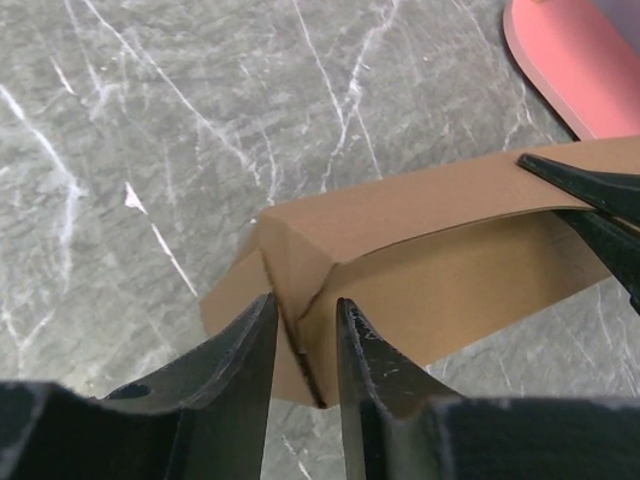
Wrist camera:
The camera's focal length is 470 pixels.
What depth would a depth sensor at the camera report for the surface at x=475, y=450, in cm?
About 3.1cm
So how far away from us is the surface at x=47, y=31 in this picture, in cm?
About 36.7cm
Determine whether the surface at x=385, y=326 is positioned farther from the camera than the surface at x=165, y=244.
No
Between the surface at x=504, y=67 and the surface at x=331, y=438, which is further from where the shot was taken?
The surface at x=504, y=67
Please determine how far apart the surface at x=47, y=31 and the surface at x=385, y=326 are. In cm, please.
About 35.8cm
